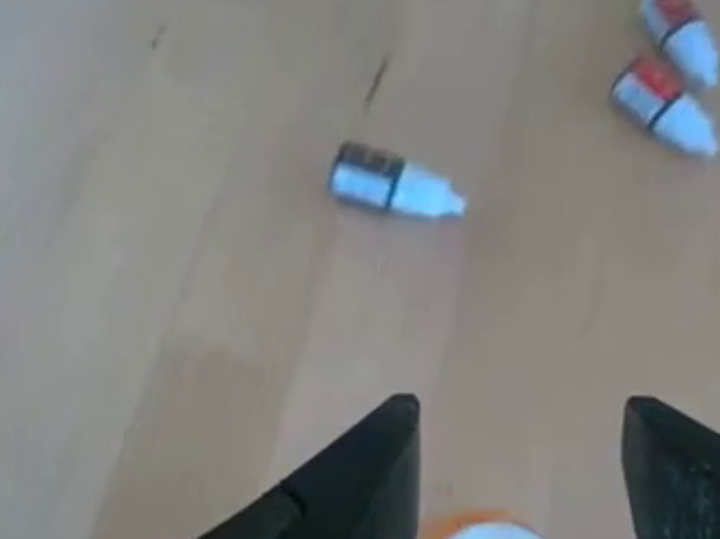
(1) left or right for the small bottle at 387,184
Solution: left
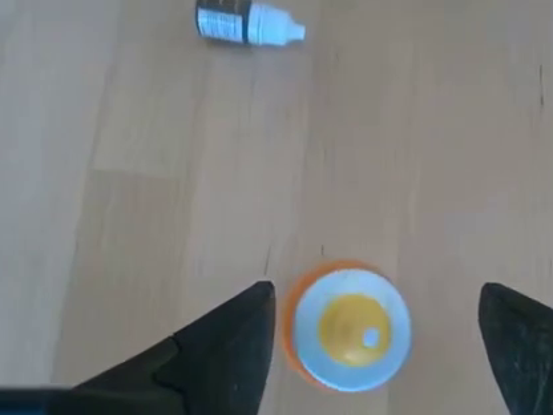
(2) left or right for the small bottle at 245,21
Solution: left
